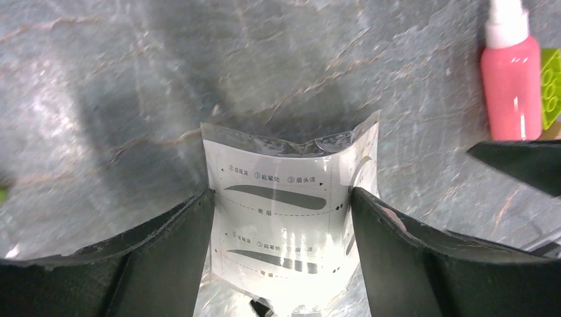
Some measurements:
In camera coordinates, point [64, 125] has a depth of 0.115m.
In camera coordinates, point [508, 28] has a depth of 0.184m.
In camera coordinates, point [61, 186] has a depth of 0.121m.
